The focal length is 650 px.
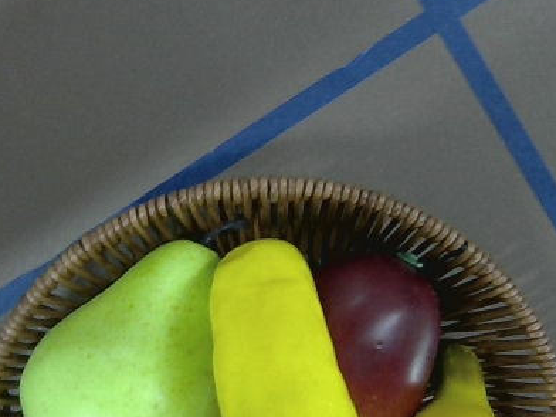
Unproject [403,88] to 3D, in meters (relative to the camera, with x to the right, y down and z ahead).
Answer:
(0.051, -0.049, 0.270)

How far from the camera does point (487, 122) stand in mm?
273

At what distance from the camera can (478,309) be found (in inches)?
10.04

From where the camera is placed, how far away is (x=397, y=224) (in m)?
0.24

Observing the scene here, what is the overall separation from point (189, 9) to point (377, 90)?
0.08 meters

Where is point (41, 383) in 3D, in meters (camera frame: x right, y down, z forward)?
(-0.078, 0.058, 0.213)

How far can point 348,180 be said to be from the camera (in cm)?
27.5

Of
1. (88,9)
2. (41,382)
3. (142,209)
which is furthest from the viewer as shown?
(88,9)

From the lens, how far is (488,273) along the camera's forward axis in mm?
240

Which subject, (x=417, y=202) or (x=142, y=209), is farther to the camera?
(x=417, y=202)

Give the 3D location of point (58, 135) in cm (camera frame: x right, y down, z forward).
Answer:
(-9.0, -3.0, 26.9)

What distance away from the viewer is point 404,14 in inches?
10.47

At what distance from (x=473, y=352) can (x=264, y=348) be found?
11.7 centimetres

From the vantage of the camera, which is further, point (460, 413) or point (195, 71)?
point (195, 71)

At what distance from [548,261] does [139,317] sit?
0.17 meters

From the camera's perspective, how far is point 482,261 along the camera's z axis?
0.24 meters

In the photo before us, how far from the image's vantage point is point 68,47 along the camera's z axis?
26.4 cm

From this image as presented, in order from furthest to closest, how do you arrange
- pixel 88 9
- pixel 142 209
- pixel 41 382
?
pixel 88 9 → pixel 142 209 → pixel 41 382

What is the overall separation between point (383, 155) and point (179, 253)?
0.10 metres

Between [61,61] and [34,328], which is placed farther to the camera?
[61,61]

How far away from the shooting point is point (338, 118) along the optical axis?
0.27 m

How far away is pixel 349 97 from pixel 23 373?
0.16m

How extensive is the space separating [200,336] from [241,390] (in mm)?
47
